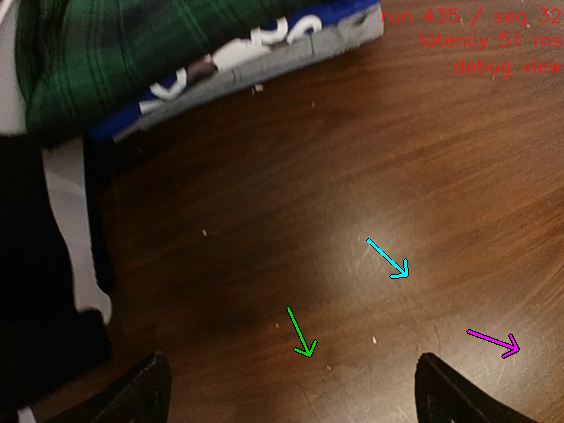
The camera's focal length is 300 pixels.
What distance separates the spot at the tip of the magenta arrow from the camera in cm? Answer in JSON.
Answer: {"value_cm": 18}
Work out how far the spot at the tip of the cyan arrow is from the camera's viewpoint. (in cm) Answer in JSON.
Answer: {"value_cm": 21}
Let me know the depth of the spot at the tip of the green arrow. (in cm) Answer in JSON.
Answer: {"value_cm": 20}
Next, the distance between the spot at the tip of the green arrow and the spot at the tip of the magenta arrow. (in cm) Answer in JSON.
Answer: {"value_cm": 18}
